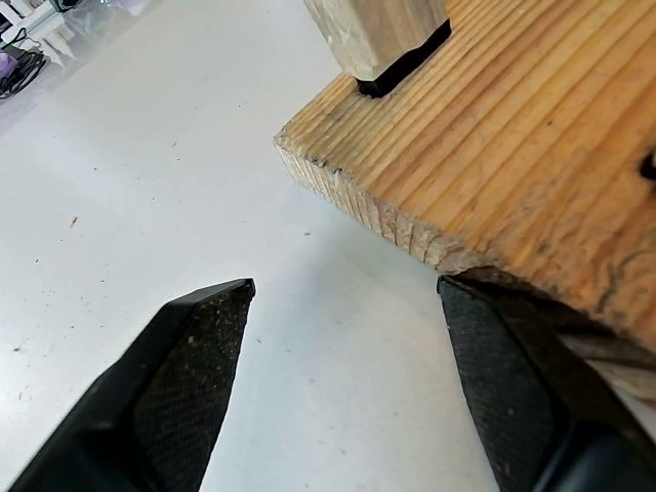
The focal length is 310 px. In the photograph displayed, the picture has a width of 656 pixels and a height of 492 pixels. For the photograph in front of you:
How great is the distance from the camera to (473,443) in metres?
0.08

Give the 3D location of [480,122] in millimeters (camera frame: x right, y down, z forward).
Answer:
(44, -44, 96)

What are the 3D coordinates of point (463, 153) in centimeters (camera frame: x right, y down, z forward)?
(3.7, -3.3, 9.0)

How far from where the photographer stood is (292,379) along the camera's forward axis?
104 mm

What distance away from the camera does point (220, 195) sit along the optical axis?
0.17 meters

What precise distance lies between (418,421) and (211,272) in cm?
10.5

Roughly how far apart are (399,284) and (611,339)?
0.06m

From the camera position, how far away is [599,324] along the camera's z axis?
0.06 meters

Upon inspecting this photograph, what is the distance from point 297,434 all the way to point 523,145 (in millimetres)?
106

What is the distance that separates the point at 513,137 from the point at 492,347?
0.06 m

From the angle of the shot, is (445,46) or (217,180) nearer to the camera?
(445,46)

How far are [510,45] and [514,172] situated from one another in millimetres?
60

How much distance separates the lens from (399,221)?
0.316 feet

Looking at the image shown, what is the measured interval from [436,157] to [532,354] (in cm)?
6.2

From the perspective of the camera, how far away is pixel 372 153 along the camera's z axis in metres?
0.11

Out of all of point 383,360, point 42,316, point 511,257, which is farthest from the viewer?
point 42,316

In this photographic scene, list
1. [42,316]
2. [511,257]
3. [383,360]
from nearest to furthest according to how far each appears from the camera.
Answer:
[511,257]
[383,360]
[42,316]

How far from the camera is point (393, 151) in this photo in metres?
0.10

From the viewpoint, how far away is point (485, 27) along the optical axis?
118 millimetres

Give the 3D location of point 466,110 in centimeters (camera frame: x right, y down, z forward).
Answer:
(4.2, -5.0, 10.1)

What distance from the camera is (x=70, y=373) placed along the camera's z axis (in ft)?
0.45
